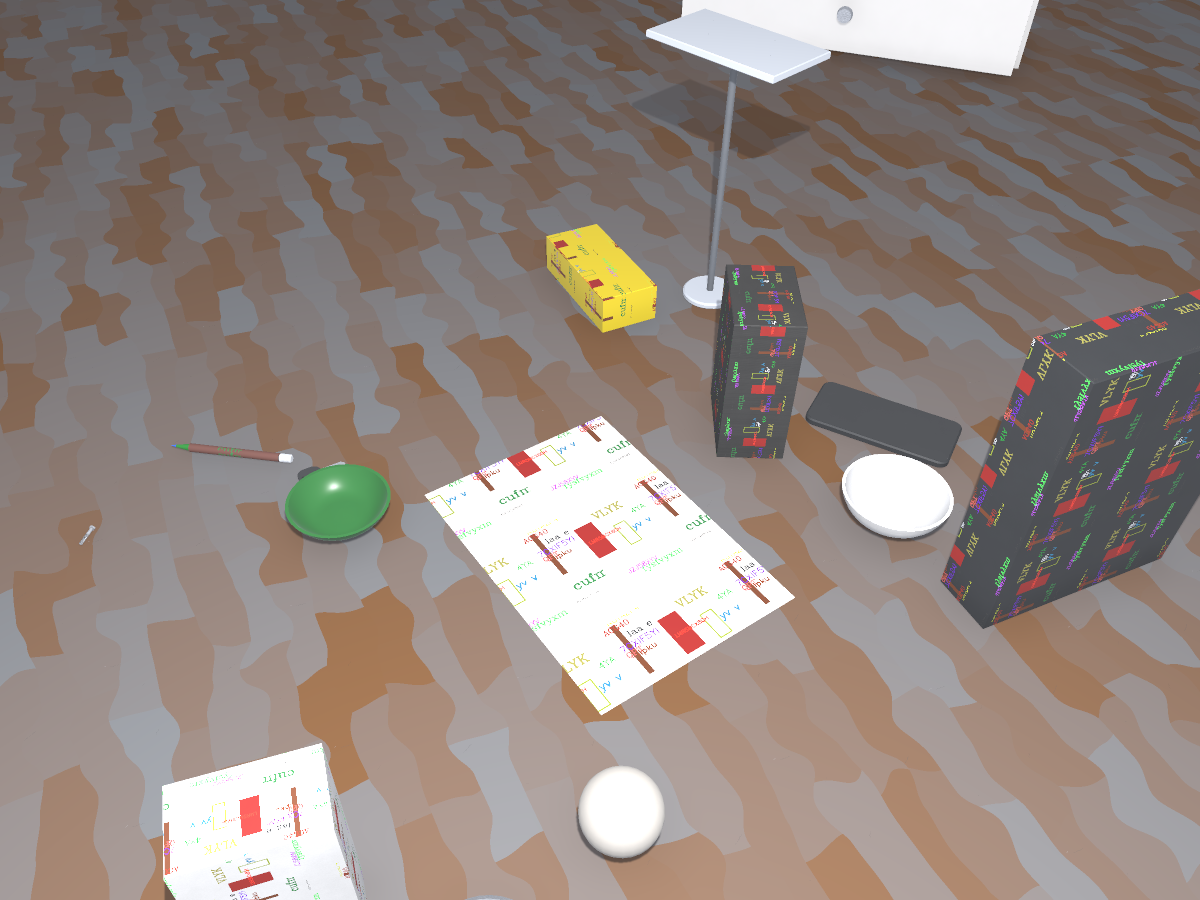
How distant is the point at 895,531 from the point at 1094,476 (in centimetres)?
18.5

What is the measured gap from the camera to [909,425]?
40.99 inches

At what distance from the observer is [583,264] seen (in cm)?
118.8

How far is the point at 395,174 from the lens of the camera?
56.83 inches

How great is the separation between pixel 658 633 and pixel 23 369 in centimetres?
76.9

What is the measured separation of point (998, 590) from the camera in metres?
0.82

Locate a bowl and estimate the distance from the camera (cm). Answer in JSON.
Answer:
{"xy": [338, 502], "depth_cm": 95.0}

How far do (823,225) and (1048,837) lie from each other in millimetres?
867

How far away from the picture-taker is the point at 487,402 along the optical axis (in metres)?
1.07

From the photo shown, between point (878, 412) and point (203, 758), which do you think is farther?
point (878, 412)

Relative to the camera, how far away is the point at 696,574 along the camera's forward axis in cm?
89.7

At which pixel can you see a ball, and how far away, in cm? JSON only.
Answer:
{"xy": [621, 812], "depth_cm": 66.8}

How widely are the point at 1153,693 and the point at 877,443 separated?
338 mm

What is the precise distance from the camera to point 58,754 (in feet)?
2.48

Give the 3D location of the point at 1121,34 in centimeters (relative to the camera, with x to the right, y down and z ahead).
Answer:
(100.2, -79.8, 191.1)

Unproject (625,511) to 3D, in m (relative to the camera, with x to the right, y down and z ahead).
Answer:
(0.024, 0.059, 0.953)

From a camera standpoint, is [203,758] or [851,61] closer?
[203,758]

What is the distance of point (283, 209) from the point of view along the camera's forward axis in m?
1.36

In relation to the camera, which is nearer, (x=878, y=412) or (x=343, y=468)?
(x=343, y=468)
